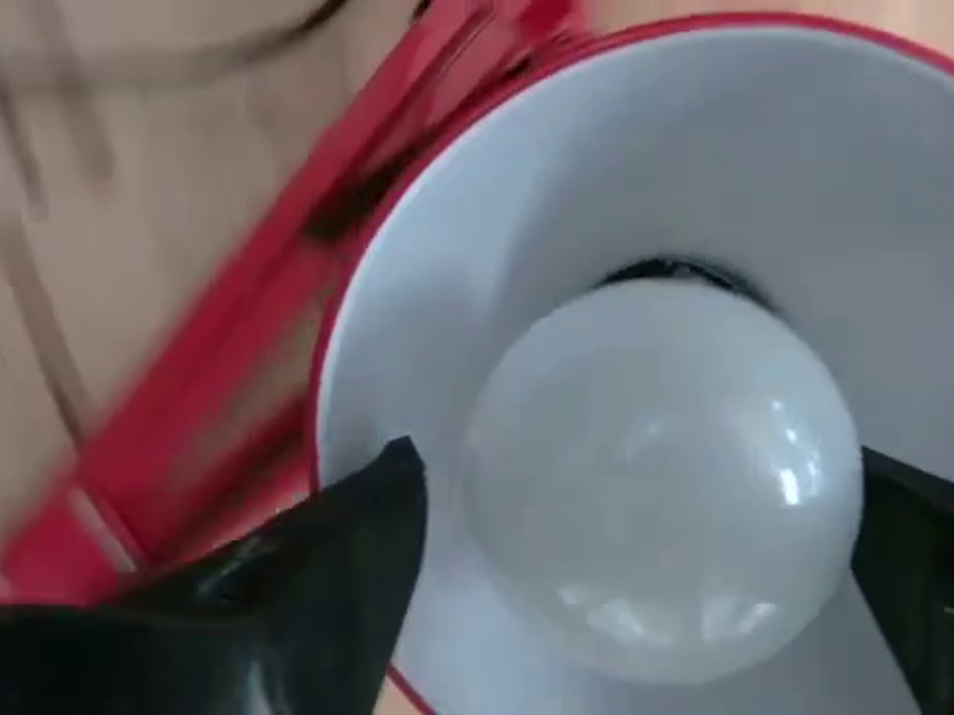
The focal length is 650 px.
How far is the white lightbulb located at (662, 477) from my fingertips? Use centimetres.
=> approximately 2.4 centimeters
